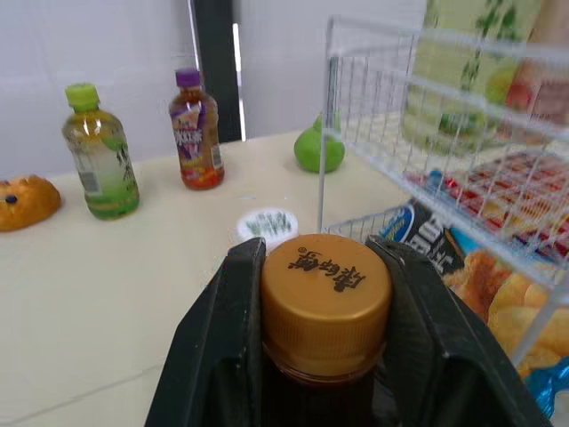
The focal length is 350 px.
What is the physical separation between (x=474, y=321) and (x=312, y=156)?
456 mm

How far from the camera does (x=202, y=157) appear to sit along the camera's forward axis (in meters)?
0.462

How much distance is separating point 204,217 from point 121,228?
3.90 inches

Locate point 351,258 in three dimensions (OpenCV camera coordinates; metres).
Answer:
(0.016, 0.011, 0.084)

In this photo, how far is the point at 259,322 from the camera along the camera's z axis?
7.4 cm

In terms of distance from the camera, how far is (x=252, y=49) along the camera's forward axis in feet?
2.321

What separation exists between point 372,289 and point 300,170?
46.9 cm

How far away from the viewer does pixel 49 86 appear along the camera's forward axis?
1.941ft

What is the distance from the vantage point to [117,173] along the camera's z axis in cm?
41.1

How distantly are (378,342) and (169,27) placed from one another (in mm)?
698

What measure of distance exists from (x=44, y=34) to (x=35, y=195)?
0.303 metres

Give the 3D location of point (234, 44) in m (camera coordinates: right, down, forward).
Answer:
(-0.101, -0.332, 0.688)

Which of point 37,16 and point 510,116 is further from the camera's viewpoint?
point 37,16

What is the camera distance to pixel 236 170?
539 millimetres

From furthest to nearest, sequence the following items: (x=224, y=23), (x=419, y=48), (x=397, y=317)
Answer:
1. (x=224, y=23)
2. (x=419, y=48)
3. (x=397, y=317)

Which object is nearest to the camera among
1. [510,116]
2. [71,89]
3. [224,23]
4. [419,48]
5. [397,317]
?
[397,317]

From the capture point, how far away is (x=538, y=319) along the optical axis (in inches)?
5.28

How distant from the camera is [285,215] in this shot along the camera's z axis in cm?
17.5

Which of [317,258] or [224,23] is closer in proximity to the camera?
[317,258]

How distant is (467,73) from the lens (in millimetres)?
193

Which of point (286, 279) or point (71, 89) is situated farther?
point (71, 89)

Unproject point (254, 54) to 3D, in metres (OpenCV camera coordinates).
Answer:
(-0.063, -0.325, 0.714)

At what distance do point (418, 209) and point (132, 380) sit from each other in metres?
0.254
